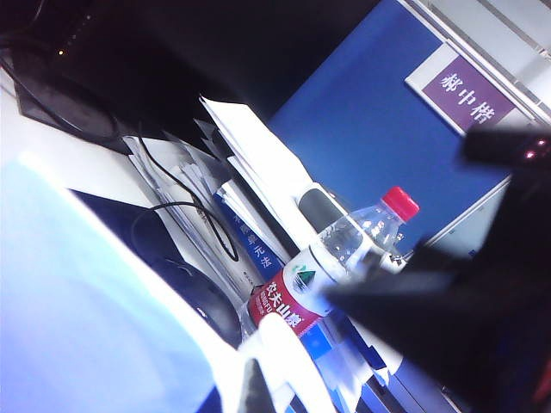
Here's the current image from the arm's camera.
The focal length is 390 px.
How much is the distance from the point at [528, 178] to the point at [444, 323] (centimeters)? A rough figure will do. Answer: 8 cm
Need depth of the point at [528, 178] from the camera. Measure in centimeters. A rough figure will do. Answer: 17 cm
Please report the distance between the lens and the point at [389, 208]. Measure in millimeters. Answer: 366 mm
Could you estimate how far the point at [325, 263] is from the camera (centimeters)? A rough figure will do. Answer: 37 cm
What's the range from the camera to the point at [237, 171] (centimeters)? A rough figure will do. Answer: 47 cm
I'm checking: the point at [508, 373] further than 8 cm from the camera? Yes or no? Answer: yes
